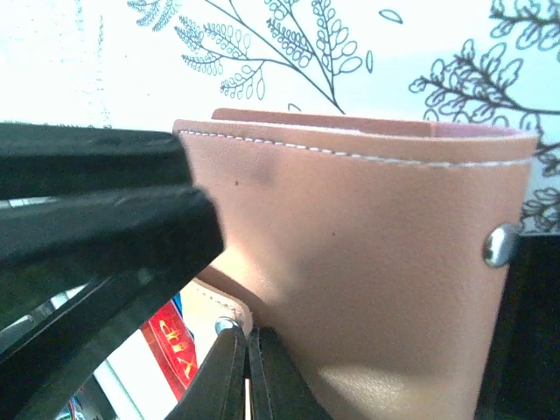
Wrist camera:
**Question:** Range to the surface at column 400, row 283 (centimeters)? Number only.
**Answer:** 6.4

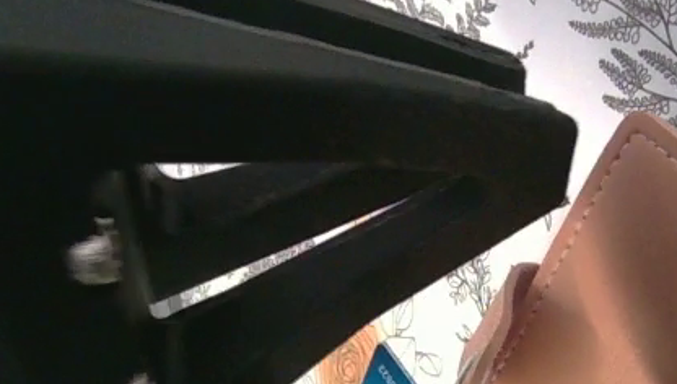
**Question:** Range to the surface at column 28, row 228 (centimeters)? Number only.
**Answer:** 6.3

